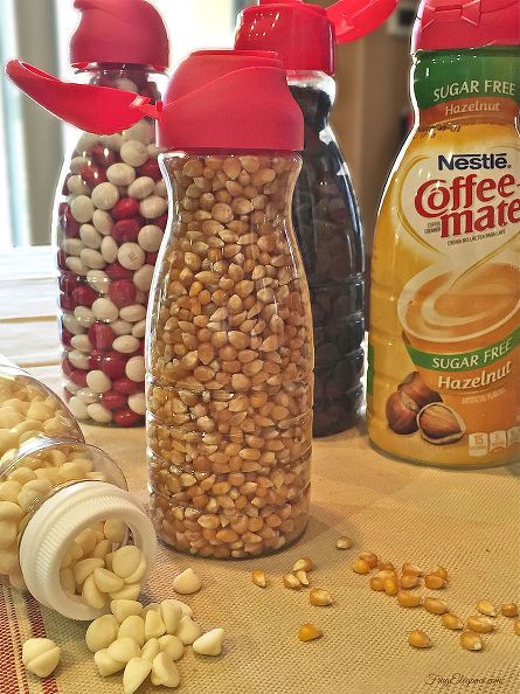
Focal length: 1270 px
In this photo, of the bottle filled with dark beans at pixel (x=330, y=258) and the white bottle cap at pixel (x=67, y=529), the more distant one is the bottle filled with dark beans.
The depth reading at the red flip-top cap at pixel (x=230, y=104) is four hundred seventy-five millimetres.
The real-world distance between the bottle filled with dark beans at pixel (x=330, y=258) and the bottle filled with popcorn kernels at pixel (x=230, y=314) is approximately one hundred forty-four millimetres.
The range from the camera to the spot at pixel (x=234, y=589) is four hundred ninety-five millimetres.
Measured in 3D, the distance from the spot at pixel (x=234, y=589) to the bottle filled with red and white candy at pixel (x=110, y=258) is two hundred nine millimetres.
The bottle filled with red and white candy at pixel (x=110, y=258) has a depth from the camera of six hundred thirty-seven millimetres.
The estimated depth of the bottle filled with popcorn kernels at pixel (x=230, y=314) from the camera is four hundred ninety-nine millimetres.
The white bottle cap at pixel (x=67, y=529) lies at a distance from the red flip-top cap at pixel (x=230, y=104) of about one hundred sixty-eight millimetres.
